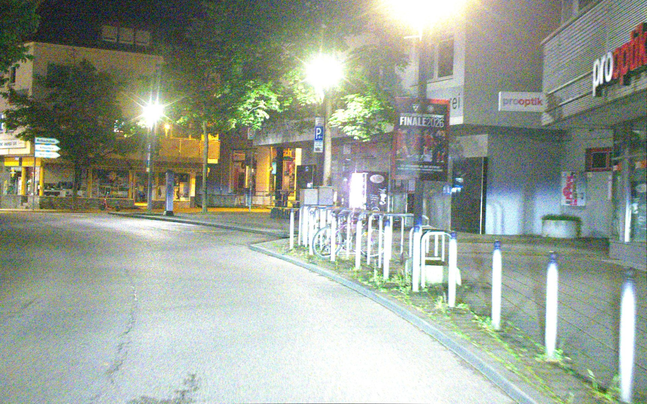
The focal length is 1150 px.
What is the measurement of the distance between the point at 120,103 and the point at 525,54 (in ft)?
110

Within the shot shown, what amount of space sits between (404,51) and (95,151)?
3538 cm

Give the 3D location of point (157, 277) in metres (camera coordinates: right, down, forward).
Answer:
(-2.67, 1.29, 18.78)

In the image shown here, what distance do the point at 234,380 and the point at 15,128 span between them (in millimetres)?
63796

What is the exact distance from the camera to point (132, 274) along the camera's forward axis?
774 inches

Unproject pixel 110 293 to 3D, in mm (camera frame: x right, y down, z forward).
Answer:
(-2945, 1332, 16119)

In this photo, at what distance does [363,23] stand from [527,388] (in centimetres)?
2769

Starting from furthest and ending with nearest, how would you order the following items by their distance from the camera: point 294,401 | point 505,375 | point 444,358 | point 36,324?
point 36,324
point 444,358
point 505,375
point 294,401

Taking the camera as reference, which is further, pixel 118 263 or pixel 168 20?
pixel 168 20

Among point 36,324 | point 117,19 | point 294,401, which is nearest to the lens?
point 294,401

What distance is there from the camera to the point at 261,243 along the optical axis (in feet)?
95.0

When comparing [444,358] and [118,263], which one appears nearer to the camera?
[444,358]

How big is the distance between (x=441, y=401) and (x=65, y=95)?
59.5 metres

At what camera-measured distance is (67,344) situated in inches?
439

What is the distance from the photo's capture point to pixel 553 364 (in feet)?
31.2

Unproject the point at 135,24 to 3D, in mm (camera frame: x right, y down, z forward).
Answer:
(-11299, -10509, 70364)

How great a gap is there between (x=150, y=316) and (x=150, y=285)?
4.07 meters

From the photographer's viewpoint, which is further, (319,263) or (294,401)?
(319,263)

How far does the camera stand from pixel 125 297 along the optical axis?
51.5ft

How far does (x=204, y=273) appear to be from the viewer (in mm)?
19740

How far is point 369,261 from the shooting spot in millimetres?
21786

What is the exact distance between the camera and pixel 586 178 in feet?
112

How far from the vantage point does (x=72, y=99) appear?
67889 millimetres
